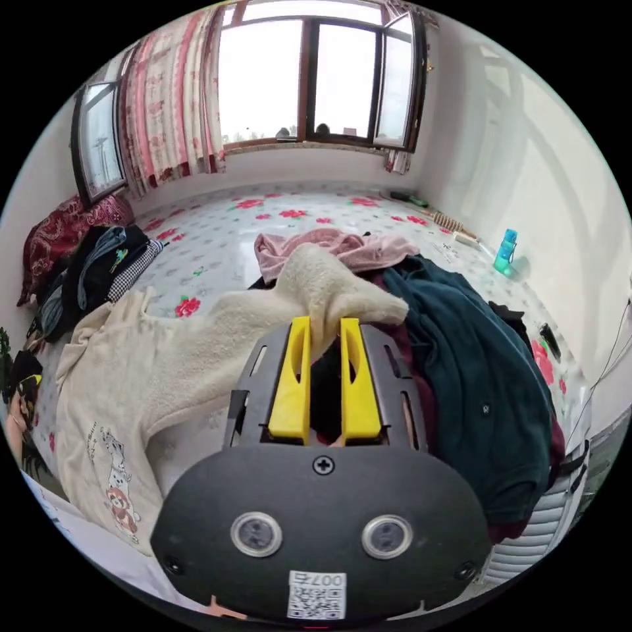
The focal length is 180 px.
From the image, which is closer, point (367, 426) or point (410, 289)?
point (367, 426)

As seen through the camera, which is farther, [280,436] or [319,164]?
[319,164]

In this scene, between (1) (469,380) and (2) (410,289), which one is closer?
(1) (469,380)

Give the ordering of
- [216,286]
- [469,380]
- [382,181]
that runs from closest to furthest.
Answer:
[469,380] < [216,286] < [382,181]

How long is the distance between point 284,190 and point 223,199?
50.1cm

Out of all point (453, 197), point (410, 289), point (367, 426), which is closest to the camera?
point (367, 426)

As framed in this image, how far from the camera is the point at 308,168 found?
48.67 inches

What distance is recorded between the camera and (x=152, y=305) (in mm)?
468

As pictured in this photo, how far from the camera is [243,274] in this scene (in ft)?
1.864

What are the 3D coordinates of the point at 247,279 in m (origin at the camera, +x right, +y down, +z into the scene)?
(-0.223, -0.138, 0.556)

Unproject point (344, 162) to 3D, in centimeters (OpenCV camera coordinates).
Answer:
(23.2, -137.1, 121.5)

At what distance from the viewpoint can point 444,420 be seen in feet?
0.745

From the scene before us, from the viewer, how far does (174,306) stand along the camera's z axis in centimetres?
46.9

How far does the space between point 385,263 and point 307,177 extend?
140.6cm

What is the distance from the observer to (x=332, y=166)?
1239mm

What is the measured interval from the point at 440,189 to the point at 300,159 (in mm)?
1223

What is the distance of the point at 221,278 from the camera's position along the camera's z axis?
55.7cm

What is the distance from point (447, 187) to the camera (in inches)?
41.55

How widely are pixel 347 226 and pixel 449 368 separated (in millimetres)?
813

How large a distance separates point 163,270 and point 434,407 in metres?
0.969

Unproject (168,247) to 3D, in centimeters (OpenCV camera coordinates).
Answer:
(-75.5, -37.8, 70.9)

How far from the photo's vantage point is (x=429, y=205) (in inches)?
52.46

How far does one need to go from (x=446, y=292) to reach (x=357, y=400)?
436 millimetres
